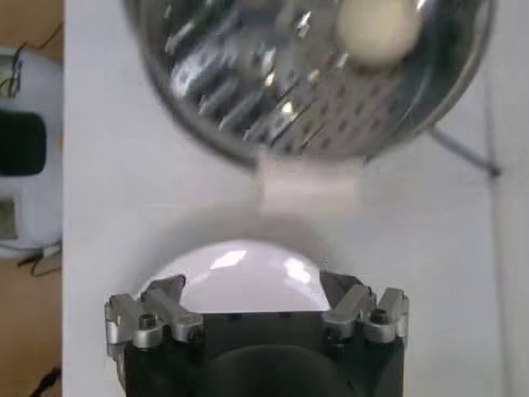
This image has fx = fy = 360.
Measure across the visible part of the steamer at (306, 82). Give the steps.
True size ≈ 25.4 cm
Opposite edges: (153, 82), (470, 82)
Apparent size = 470 - 153 = 317 px
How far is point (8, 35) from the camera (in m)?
1.204
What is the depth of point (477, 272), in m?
0.494
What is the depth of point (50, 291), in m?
1.166
